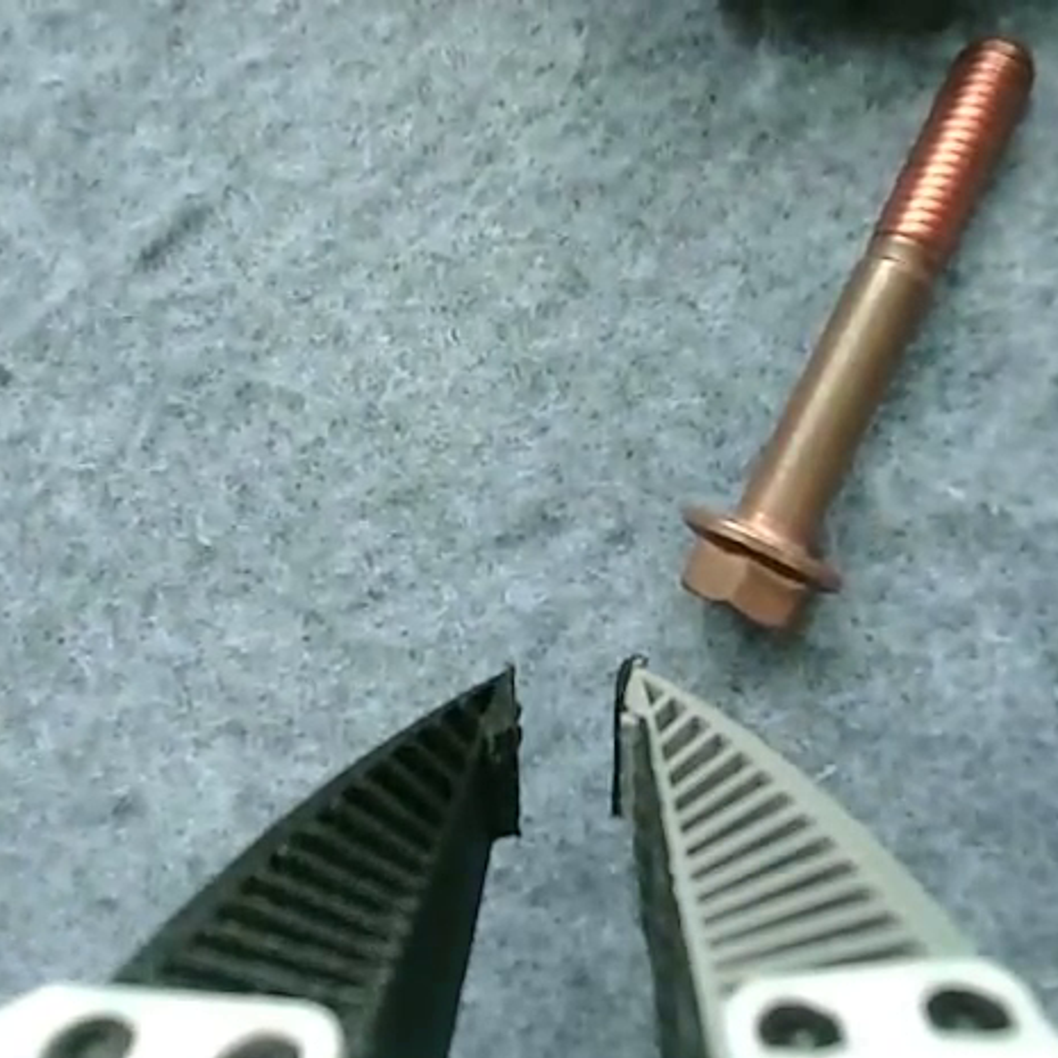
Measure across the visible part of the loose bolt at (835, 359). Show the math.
Real span: about 7.2 cm
Opposite edges: (737, 608), (954, 60)
Span in pixels = sqrt((954 - 737)^2 + (608 - 60)^2) = 589 px
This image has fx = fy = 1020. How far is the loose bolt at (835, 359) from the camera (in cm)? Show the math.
Distance = focal length * real span / span in pixels = 1020 * 7.2 / 589 = 12.5 cm
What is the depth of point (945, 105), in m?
0.123
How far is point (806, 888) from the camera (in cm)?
8.9
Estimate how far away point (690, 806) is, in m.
0.102
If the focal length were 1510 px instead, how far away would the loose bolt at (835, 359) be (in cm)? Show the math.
Distance = focal length * real span / span in pixels = 1510 * 7.2 / 589 = 18.5 cm
